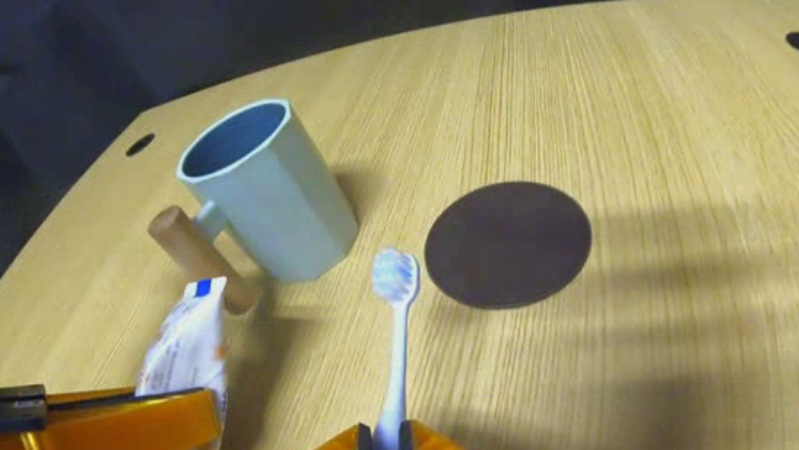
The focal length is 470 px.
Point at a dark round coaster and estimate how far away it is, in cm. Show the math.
Position in the image: (511, 238)
Endpoints: (425, 244), (589, 244)
Apparent span = 589 − 425 = 164 px
True span ≈ 9.8 cm
Distance = focal length × true span / apparent span = 470 × 9.8 / 164 = 28.1 cm
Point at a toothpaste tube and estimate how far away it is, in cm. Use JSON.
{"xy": [187, 352], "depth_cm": 20.6}
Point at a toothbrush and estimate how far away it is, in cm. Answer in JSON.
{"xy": [395, 268], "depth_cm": 18.7}
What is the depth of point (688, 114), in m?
0.276
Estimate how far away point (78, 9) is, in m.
0.556
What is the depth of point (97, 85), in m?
0.678
